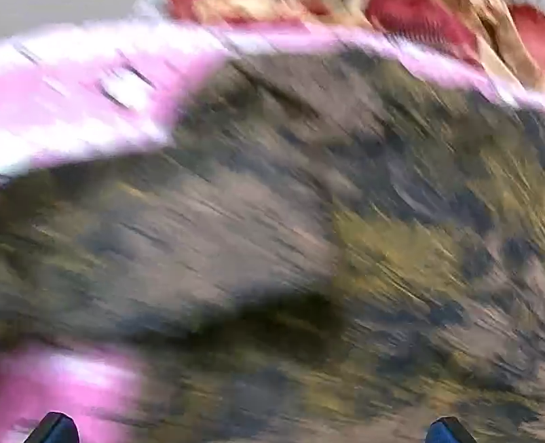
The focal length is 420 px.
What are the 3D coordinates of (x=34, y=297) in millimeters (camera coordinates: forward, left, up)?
(192, 125, -35)

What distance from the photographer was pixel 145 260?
20.2cm

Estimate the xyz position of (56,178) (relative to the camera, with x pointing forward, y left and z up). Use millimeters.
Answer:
(225, 127, 30)

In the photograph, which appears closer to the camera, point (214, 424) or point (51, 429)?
point (51, 429)

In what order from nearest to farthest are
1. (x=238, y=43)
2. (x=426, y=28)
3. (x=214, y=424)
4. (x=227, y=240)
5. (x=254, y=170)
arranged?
(x=214, y=424), (x=227, y=240), (x=254, y=170), (x=238, y=43), (x=426, y=28)

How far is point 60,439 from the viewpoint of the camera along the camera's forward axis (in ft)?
0.27

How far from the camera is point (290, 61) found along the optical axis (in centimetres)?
32.8

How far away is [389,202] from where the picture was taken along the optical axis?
0.26 meters

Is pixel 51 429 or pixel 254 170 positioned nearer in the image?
pixel 51 429

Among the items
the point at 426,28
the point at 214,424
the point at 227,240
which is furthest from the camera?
the point at 426,28

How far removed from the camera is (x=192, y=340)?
0.18 metres

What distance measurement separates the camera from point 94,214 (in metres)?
0.23

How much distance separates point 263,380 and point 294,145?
0.16 m

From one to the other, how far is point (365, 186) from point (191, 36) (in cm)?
22.5

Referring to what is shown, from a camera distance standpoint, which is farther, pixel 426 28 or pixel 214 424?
pixel 426 28

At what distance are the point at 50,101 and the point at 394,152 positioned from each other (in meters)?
0.28

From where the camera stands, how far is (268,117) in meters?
0.29

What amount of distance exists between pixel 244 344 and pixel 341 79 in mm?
230

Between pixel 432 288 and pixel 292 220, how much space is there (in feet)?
0.28

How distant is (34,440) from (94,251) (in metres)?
0.14

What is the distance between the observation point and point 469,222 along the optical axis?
24.7 centimetres

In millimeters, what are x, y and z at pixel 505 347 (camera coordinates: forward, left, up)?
(186, -123, -60)

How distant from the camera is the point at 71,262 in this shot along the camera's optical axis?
206 millimetres
